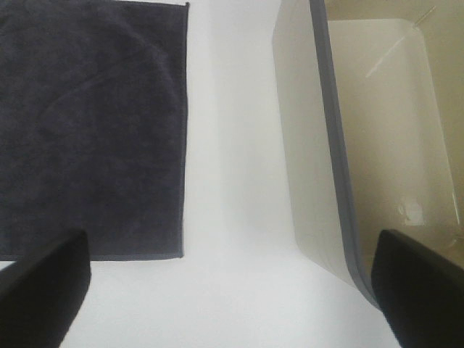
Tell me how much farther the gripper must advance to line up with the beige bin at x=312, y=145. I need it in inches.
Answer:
9 inches
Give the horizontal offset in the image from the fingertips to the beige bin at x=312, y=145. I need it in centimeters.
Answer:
8 centimeters to the right
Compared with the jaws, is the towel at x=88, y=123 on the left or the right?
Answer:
left
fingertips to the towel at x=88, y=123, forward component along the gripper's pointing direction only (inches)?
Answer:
14 inches
